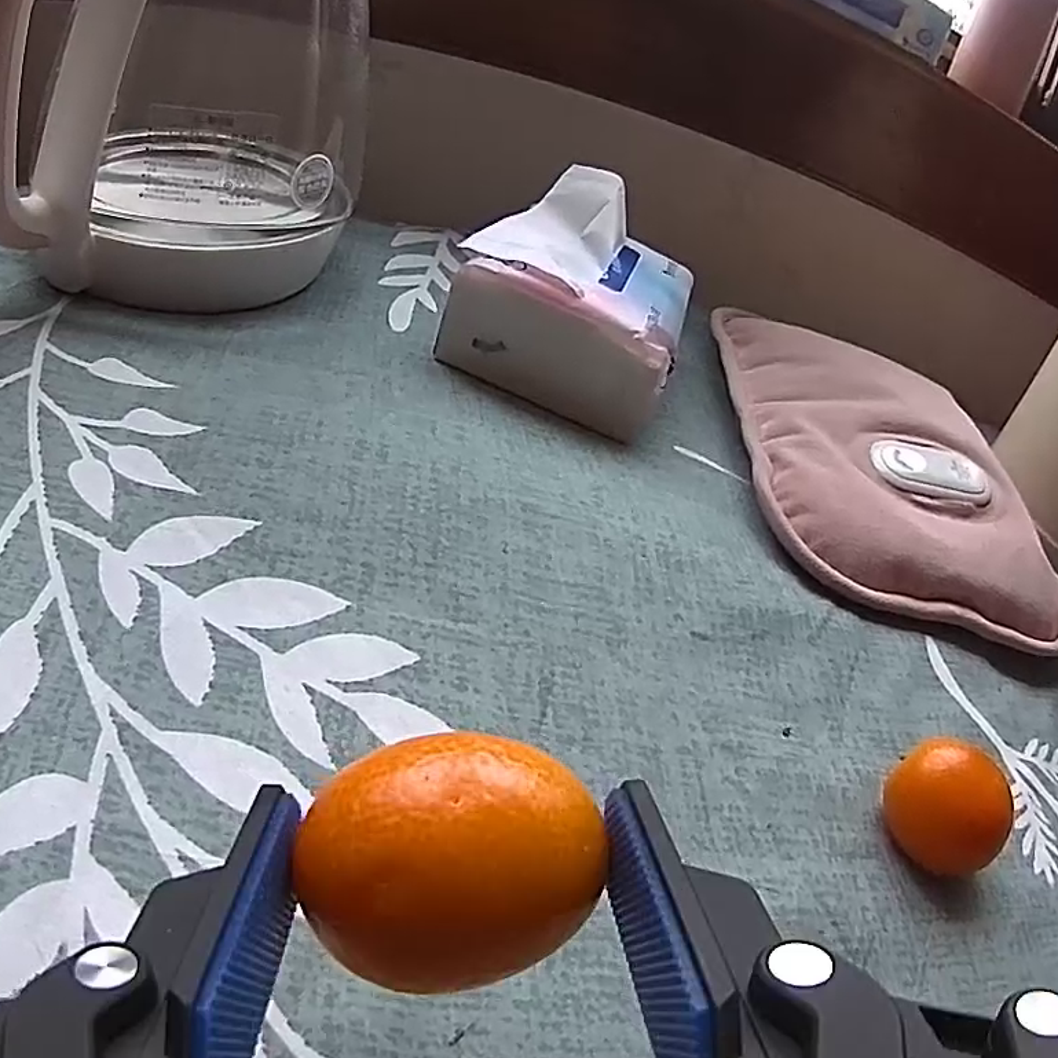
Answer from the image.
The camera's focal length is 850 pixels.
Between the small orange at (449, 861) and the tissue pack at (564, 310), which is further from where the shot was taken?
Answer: The tissue pack is further away.
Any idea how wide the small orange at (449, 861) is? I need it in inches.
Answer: Roughly 1.7 inches.
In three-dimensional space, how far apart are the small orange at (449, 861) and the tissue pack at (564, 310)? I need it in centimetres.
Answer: roughly 26.1 centimetres
